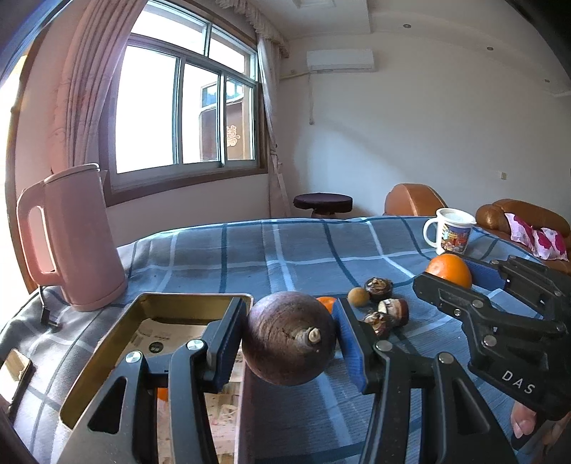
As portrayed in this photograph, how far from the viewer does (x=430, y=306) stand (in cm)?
25.7

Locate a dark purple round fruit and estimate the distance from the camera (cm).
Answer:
(286, 346), 8.7 cm

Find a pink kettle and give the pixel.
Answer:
(71, 236)

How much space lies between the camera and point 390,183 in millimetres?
2285

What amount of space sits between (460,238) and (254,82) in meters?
2.460

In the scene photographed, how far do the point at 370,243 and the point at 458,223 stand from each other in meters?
0.204

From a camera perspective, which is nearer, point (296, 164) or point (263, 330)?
point (263, 330)

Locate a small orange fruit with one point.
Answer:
[162,393]

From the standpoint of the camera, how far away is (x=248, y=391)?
12.9 cm

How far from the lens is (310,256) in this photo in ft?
1.321

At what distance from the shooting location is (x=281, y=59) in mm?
2049

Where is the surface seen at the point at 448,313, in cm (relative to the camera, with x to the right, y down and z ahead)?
(9.2, 3.9, 9.6)

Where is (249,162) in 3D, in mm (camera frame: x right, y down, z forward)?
(-402, -884, 2176)

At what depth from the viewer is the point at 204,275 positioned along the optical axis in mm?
357

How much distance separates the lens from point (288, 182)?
2.699 meters

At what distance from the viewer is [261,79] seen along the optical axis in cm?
191.7

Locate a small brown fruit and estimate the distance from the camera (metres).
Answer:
(359, 296), 0.272 metres

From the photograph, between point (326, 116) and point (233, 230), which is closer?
point (233, 230)

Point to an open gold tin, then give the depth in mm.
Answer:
(193,297), 230 mm

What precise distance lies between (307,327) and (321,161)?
8.654 ft

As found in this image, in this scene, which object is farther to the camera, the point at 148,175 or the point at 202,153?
the point at 202,153

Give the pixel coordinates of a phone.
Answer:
(14, 371)

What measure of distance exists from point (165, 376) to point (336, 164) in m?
2.652
